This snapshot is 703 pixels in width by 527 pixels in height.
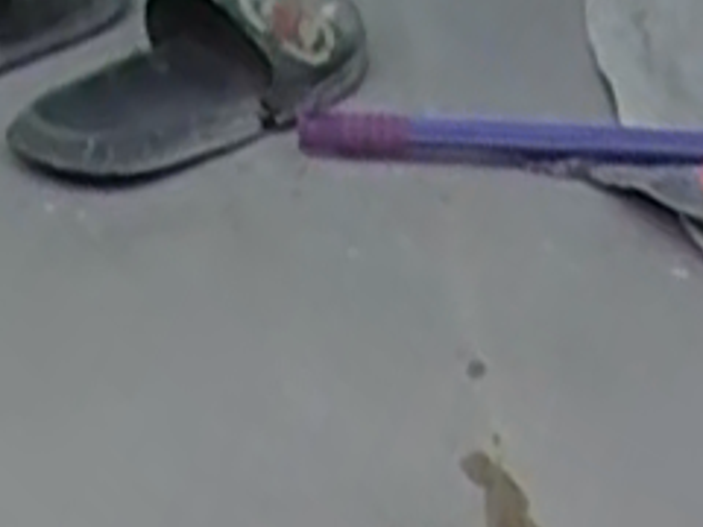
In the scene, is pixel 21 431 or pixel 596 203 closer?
pixel 21 431

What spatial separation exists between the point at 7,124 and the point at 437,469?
34.5cm

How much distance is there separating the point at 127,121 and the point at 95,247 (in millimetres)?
95

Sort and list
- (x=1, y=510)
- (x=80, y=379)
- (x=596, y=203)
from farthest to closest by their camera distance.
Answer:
(x=596, y=203)
(x=80, y=379)
(x=1, y=510)

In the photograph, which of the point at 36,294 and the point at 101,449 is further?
the point at 36,294

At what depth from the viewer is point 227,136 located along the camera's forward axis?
3.086 ft

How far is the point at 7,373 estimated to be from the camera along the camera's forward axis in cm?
74.9

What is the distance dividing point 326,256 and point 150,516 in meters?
0.22

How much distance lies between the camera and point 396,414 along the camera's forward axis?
74.5cm

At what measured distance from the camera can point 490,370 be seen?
0.77m

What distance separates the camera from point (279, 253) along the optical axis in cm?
85.5

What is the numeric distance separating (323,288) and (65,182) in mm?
153

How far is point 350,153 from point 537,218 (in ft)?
0.37

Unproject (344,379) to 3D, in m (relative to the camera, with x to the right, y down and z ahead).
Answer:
(-0.003, 0.052, 0.760)

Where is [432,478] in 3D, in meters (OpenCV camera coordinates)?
(0.034, 0.090, 0.710)

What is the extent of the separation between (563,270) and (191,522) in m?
0.27

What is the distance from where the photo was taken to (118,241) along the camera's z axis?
85.2 cm

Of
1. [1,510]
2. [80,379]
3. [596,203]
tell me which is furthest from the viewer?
[596,203]

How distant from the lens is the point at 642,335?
2.648ft

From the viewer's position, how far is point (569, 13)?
113.6 centimetres

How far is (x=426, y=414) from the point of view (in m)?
0.75

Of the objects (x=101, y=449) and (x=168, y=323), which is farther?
(x=168, y=323)

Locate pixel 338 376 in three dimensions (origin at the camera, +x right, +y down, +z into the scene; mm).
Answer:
(-6, 50, 758)
